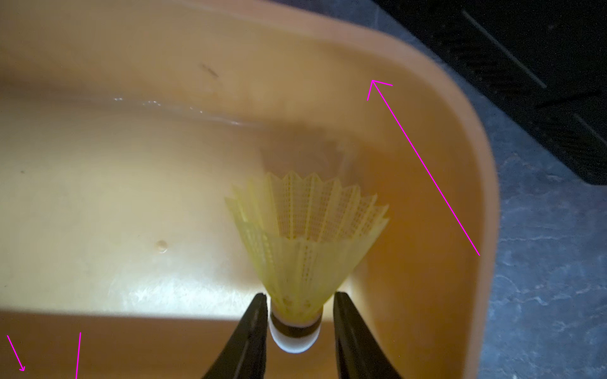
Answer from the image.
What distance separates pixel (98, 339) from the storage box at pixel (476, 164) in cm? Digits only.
18.2

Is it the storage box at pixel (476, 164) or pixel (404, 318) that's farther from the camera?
pixel (404, 318)

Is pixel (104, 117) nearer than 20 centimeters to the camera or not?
yes

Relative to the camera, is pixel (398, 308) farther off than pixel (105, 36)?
yes

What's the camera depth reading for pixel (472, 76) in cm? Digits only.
12.6

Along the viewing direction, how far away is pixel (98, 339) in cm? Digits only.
11.0

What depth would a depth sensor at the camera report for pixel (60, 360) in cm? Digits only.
10.8

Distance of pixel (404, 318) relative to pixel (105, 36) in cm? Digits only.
14.1

